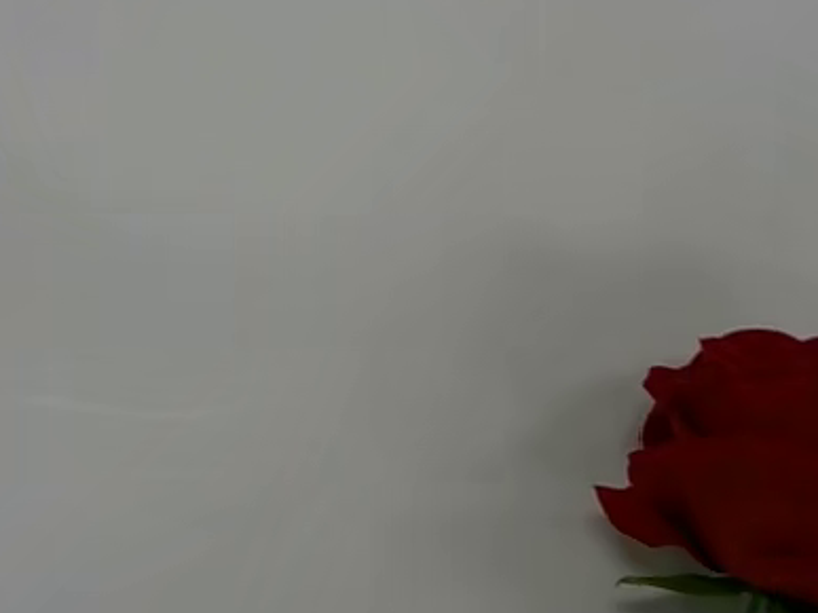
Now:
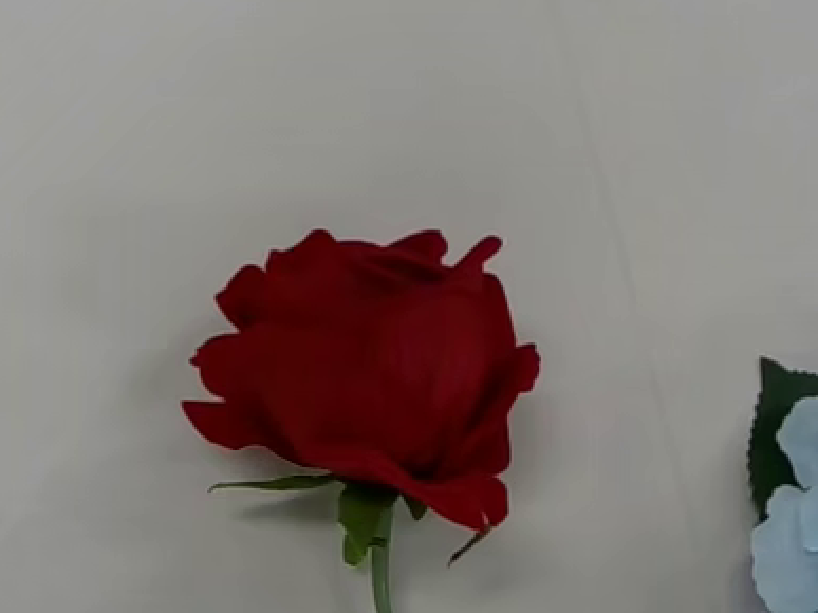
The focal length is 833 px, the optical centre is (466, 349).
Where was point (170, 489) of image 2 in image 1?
[492, 466]
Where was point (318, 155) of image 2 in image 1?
[700, 170]
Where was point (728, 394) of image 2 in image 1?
out of view
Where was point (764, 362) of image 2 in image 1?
out of view
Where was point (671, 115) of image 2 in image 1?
out of view
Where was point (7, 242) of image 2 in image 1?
[396, 188]
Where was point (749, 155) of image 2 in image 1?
out of view
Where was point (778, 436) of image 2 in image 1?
out of view
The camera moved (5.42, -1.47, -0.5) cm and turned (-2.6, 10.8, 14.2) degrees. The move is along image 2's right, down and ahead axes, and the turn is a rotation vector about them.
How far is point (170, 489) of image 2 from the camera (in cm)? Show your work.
In image 1: (492, 466)
Lens distortion: small
Corrected for the turn = (492, 466) rotated by (2.6, -10.8, -14.2) degrees = (359, 438)
Disparity in x = 359 - 170 = 189 px
Pixels from centre = 359 - 466 = -107 px
Depth = (focal length * move right - pixels from centre * move ahead) / disparity = (833 * 5.42 - (-107) * (-0.5)) / 189 = (4514.86 - 53.5) / 189 = 4461.36 / 189 = 23.6 cm
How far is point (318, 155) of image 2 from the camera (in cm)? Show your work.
In image 1: (700, 170)
Lens distortion: small
Corrected for the turn = (700, 170) rotated by (2.6, -10.8, -14.2) degrees = (486, 104)
Disparity in x = 486 - 318 = 168 px
Pixels from centre = 486 - 466 = 20 px
Depth = (focal length * move right - pixels from centre * move ahead) / disparity = (833 * 5.42 - 20 * (-0.5)) / 168 = (4514.86 - (-10)) / 168 = 4524.86 / 168 = 26.9 cm
